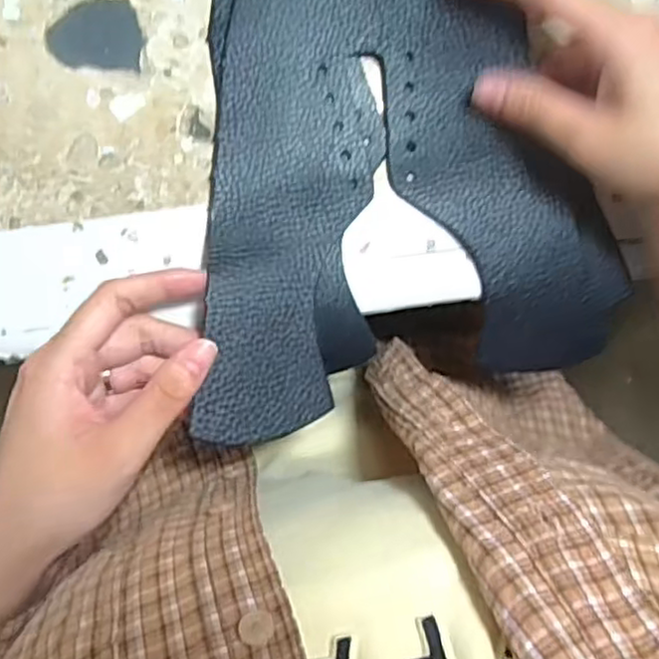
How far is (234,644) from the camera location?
0.208m

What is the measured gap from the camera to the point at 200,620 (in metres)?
0.217

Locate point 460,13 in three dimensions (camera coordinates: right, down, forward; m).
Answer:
(0.061, -0.148, 0.311)

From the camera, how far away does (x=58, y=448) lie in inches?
10.54

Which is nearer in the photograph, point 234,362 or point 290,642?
point 290,642

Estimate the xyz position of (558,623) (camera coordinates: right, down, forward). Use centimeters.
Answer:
(6.1, 7.7, 19.7)

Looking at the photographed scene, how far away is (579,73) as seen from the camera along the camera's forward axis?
12.13 inches

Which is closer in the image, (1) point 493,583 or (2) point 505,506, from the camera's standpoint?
(1) point 493,583

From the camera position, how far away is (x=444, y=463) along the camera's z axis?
255mm

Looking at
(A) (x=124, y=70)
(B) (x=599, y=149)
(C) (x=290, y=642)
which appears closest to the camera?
(C) (x=290, y=642)

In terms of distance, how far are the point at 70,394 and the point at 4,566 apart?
0.066 meters

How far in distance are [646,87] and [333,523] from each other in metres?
0.206

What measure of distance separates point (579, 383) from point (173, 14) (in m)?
0.457

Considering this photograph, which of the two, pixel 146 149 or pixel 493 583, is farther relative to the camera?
pixel 146 149

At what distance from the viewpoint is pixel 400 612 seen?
22.3 cm

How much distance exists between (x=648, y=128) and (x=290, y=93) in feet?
0.512

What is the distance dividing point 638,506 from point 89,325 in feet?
0.702

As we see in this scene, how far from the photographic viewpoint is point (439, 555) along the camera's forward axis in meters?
0.235

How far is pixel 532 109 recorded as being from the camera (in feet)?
0.964

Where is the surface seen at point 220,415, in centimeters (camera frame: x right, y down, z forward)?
(-4.7, 3.5, 30.6)

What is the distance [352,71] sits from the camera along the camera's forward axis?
321mm

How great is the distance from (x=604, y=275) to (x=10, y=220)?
11.11 inches

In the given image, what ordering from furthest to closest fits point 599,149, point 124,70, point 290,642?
1. point 124,70
2. point 599,149
3. point 290,642
